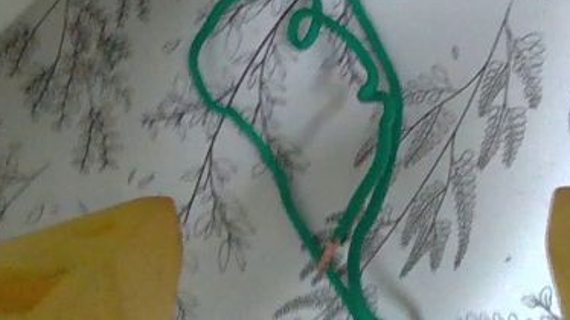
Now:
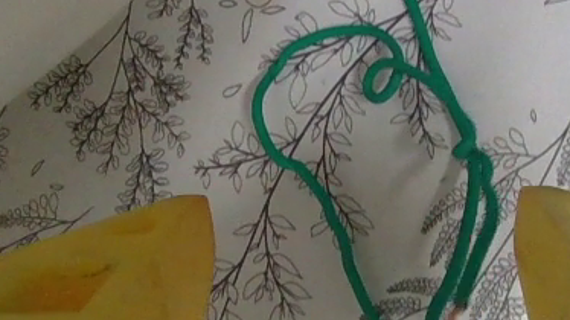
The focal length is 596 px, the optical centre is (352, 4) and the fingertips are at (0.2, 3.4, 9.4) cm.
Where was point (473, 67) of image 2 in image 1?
[397, 10]
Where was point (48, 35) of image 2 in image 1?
out of view
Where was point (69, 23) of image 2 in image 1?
out of view
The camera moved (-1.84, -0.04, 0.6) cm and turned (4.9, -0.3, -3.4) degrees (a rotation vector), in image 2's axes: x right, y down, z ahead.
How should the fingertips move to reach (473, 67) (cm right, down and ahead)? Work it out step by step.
Same point in image 1: (397, 10)
Lens distortion: small
Corrected for the turn = (397, 10) rotated by (-4.9, 0.3, 3.4) degrees = (398, 64)
Shift in x = 398 - 473 = -75 px
Pixels from centre = 398 - 352 = 46 px
Depth = (focal length * move right - pixels from centre * move ahead) / shift = (596 * (-1.84) - 46 * 0.6) / (-75) = (-1096.64 - 27.6) / (-75) = -1124.24 / (-75) = 15.0 cm
Right of the camera = (x - centre x) * depth / focal length = (473 - 352) * 15.0 / 596 = 3.0 cm
Down from the camera = (y - centre y) * depth / focal length = (67 - 4) * 15.0 / 596 = 1.6 cm
Offset = (right, down, depth) - fingertips = (3.0, 1.6, 15.0) - (0.2, 3.4, 9.4) = (2.8, -1.8, 5.6) cm
Between the fingers? no
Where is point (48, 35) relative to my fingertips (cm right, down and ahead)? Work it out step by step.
Same point in image 1: out of view, so can't triangulate
Estimated depth ~ 13.7 cm
Right of the camera = (x - centre x) * depth / focal length = (48 - 352) * 13.7 / 596 = -7.0 cm
Down from the camera = (y - centre y) * depth / focal length = (35 - 4) * 13.7 / 596 = 0.7 cm
Offset = (right, down, depth) - fingertips = (-7.0, 0.7, 13.7) - (0.2, 3.4, 9.4) = (-7.2, -2.7, 4.3) cm
Between the fingers? no
